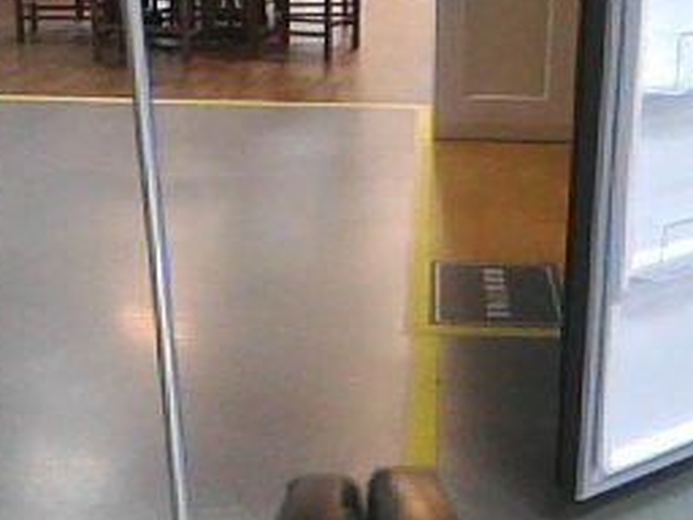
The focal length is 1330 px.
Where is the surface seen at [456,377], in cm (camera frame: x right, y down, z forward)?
(21.1, 22.8, 259.2)

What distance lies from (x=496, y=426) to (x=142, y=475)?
626 millimetres

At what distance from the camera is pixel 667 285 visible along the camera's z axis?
6.607 ft

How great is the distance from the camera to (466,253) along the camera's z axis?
3.382 meters

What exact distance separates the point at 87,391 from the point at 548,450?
2.876 ft

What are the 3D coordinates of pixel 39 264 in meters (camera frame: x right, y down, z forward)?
(-0.753, 0.010, 3.296)

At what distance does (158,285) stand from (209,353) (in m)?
1.070

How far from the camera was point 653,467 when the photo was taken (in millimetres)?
2093

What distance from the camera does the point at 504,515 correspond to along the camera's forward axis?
2.072 meters

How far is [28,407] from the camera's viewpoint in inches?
97.75

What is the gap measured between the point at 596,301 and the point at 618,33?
385 mm

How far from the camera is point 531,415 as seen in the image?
7.936 ft

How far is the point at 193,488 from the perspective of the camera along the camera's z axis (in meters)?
2.175

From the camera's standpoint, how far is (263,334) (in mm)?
2836

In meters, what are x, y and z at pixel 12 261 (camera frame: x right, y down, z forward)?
(-0.825, 0.003, 3.323)

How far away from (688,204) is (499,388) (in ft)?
2.236

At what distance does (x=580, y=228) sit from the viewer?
75.46 inches
